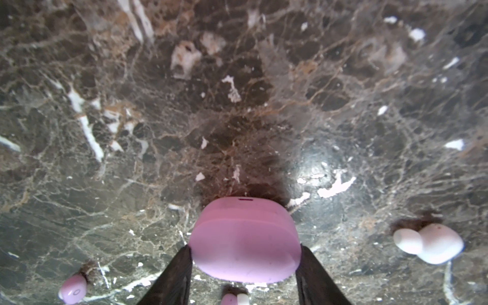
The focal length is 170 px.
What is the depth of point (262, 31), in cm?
7.5
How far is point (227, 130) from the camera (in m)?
0.092
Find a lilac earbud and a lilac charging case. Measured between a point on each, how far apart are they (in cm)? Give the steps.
Lilac earbud: at (72, 293), depth ~ 13.8 cm
Lilac charging case: at (244, 243), depth ~ 8.0 cm
Offset in the image plane ~ 15.4 cm
Depth offset = 13.8 - 8.0 = 5.8 cm
Straight-line distance = sqrt(offset in the image plane**2 + depth offset**2) = sqrt(15.4**2 + 5.8**2) = 16.5 cm
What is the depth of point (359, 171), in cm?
9.4
